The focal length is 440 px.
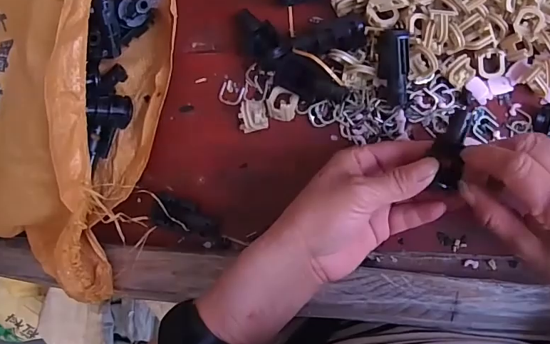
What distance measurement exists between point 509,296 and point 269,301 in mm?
178

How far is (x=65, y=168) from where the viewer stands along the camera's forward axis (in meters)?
0.279

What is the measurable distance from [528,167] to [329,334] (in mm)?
213

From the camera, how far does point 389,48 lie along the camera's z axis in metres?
0.276

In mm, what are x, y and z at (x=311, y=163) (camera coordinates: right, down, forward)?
(28, -6, 331)

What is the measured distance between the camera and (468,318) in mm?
289

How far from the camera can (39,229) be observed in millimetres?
340

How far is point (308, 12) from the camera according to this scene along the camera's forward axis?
0.333 meters

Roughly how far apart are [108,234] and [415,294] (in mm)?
247

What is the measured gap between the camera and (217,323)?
25.6 cm

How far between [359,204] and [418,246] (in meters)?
0.092

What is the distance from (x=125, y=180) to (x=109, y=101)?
0.065 meters

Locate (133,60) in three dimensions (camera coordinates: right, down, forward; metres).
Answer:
(-0.125, -0.098, 0.361)

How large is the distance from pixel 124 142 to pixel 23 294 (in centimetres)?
93.3

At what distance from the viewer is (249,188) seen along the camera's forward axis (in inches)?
13.43

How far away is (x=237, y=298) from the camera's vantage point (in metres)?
0.257

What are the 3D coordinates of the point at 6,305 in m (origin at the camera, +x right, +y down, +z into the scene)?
(-0.767, 0.318, 1.017)

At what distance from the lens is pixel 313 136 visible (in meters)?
0.330
